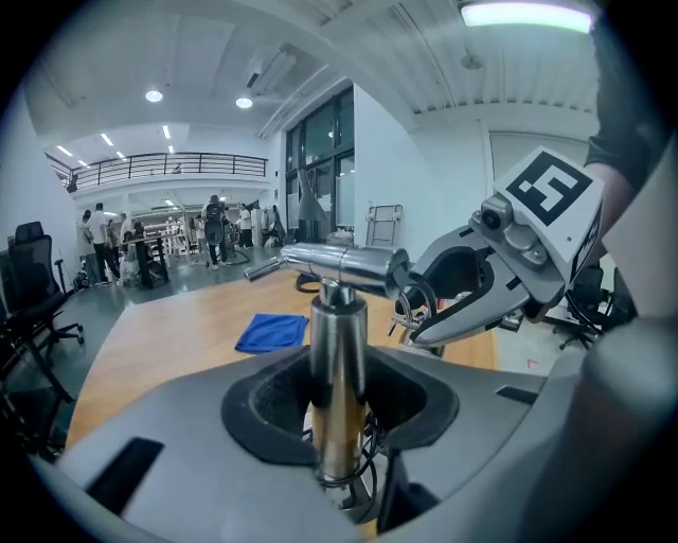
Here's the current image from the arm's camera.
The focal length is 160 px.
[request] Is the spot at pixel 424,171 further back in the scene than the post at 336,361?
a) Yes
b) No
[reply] a
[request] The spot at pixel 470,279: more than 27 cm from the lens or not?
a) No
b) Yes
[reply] a
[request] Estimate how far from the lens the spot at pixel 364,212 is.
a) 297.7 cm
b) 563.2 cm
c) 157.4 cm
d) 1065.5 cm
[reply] a
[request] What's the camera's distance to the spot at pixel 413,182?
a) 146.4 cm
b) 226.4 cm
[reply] b
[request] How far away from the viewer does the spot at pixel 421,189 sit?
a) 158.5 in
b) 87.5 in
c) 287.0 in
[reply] b
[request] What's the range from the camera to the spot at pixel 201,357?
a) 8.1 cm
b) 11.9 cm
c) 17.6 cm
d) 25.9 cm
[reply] d
